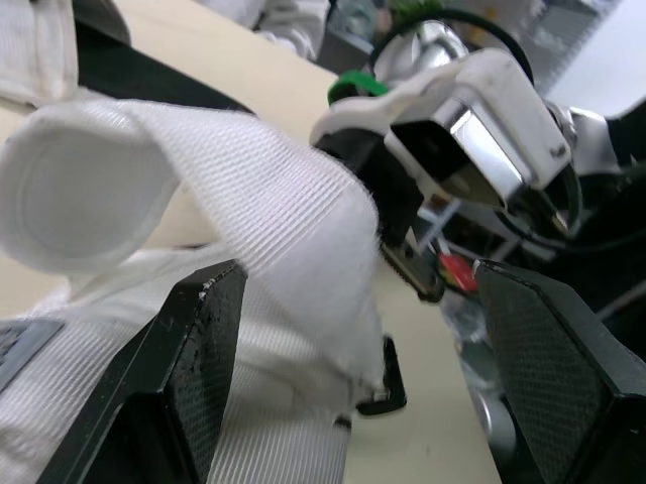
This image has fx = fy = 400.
How far does the camera sit from the curled white strap at (203, 171) (metres)? -> 0.08 metres
Which is more close to camera, the point at (456, 112) or the point at (100, 131)? -> the point at (100, 131)
Which of the point at (234, 196) and the point at (351, 134) is at the front, depth-wise? -> the point at (234, 196)
Let me know the depth of the point at (614, 341). I need it in metres. -> 0.06 metres
